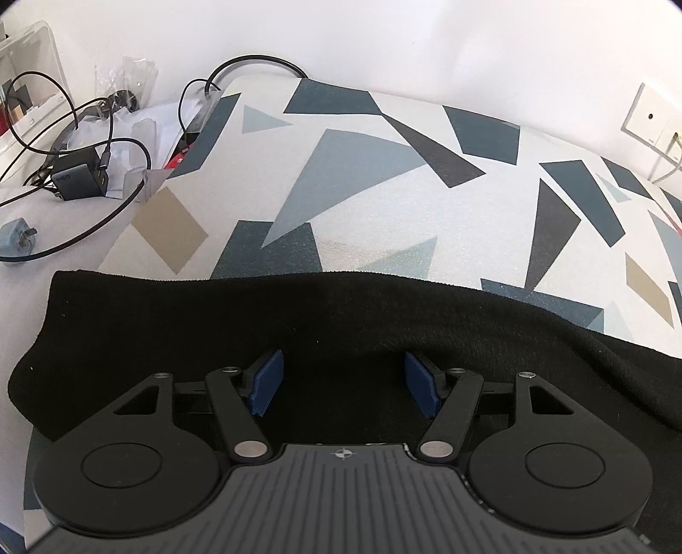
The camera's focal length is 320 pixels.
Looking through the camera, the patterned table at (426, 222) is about 0.222m away.
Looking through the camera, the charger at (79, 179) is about 0.232m away.
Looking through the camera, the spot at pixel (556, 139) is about 0.328m away.
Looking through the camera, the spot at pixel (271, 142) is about 0.279m away.
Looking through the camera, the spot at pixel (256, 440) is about 0.062m away.
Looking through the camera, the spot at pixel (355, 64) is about 0.322m away.
